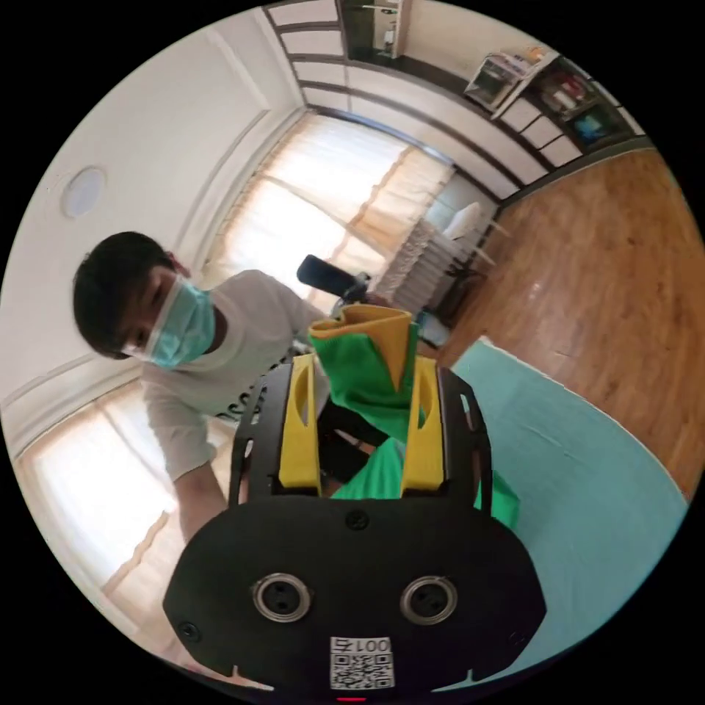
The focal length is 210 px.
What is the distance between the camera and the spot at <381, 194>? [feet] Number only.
6
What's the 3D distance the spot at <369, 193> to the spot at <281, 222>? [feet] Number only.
4
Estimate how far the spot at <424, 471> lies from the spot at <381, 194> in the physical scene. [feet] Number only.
8
